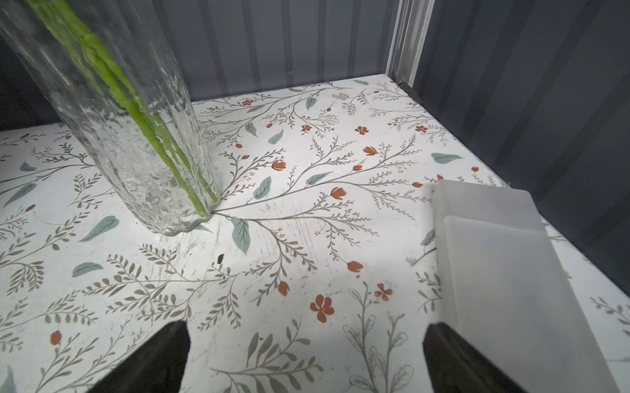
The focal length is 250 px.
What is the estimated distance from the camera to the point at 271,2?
1.131 feet

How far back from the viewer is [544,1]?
239mm

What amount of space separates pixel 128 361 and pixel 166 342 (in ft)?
0.039

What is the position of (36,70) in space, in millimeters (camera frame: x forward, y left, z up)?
(124, 144, 61)

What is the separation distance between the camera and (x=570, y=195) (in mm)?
251

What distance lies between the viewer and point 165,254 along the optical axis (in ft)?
0.669

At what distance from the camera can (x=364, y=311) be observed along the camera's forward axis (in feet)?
0.582

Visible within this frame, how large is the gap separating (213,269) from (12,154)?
31.3 centimetres

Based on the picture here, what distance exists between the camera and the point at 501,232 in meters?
0.192

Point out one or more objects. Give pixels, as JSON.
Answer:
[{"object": "clear vase", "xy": [134, 127]}]

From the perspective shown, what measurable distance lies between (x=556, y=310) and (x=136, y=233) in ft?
1.015

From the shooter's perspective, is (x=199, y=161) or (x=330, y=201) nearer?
(x=199, y=161)

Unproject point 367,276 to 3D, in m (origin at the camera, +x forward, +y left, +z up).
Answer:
(0.194, -0.039, -0.057)

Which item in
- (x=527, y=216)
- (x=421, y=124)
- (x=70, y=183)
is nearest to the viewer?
(x=527, y=216)

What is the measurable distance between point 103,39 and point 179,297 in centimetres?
15.5

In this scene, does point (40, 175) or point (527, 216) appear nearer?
point (527, 216)

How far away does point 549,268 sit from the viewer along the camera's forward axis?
172 millimetres

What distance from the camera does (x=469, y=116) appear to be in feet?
1.132
